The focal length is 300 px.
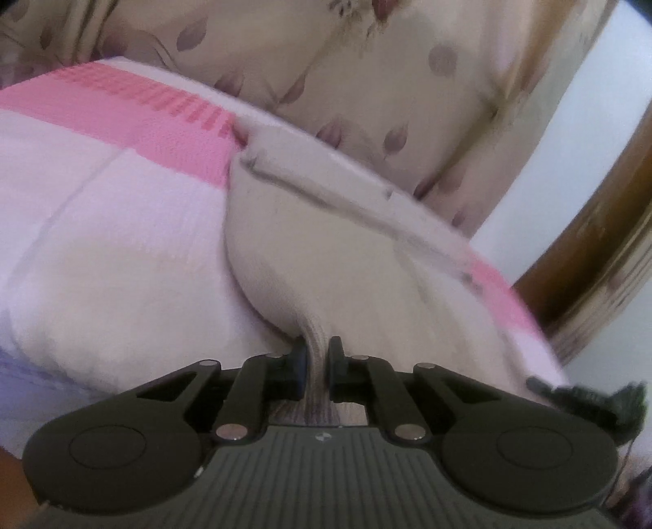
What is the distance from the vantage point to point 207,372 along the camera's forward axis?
85mm

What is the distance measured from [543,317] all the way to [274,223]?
157.1 cm

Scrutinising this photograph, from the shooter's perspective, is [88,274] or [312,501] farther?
[88,274]

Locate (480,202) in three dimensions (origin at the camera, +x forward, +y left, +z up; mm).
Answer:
(786, -460, 197)

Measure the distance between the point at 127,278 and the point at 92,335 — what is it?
0.143ft

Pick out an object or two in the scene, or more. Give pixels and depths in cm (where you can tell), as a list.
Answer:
- bed cover (102, 228): 15.8 cm
- leaf-patterned curtain (367, 81): 55.7 cm
- beige garment (326, 244)
- pink band (135, 106)

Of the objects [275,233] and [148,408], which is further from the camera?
[275,233]

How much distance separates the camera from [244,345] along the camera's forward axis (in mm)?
165

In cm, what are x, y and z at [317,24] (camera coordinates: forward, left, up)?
(46.5, 1.0, 49.6)

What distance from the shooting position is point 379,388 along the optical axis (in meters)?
0.080

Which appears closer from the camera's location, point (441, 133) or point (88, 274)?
point (88, 274)

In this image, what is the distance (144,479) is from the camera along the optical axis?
0.040m

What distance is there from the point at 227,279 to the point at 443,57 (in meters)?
0.667

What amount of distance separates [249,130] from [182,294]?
0.296 meters

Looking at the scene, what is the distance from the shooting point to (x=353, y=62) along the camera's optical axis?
0.516 m

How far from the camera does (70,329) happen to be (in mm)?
107

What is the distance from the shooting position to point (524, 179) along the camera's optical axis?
745 millimetres

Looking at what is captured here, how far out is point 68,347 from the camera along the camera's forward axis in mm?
101
